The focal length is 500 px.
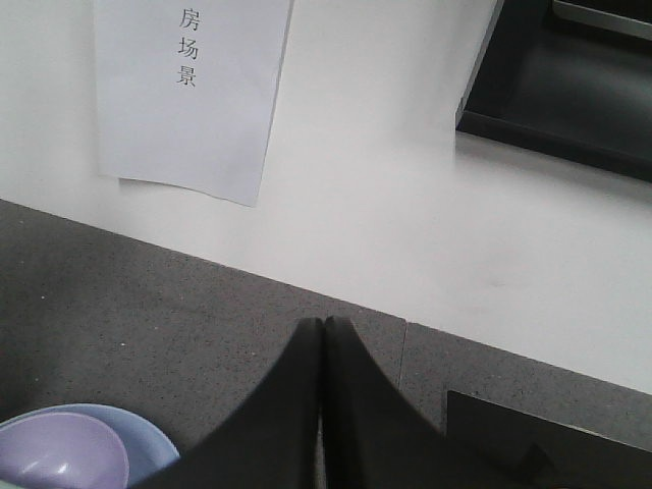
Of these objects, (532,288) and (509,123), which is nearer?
(509,123)

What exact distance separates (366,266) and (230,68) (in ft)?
0.988

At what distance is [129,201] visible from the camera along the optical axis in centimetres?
71.0

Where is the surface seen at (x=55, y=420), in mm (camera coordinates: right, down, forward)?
(-235, 165, 438)

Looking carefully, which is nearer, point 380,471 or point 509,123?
point 380,471

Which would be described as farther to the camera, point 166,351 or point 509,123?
point 166,351

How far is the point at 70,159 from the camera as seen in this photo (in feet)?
2.280

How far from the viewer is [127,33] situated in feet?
1.859

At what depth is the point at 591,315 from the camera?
2.089 feet

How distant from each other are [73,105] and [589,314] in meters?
0.703

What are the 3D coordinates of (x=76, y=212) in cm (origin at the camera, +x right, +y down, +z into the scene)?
(-36.7, -2.4, 74.1)

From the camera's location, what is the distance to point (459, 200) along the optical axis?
1.951 feet

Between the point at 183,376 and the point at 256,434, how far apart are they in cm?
53.6

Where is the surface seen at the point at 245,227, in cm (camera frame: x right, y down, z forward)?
(-11.3, -0.1, 69.0)

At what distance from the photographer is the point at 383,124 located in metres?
0.569

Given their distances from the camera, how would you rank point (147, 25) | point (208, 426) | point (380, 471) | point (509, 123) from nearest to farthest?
point (380, 471) < point (509, 123) < point (208, 426) < point (147, 25)

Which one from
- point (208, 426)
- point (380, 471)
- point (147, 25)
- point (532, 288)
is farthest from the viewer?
point (532, 288)

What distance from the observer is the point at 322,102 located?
1.878ft

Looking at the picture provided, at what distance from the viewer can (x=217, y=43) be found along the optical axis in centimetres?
55.6

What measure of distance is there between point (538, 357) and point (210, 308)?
443 mm

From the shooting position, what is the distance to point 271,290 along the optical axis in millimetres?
706

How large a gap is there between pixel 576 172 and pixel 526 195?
55 mm

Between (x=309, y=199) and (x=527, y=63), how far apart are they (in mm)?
295
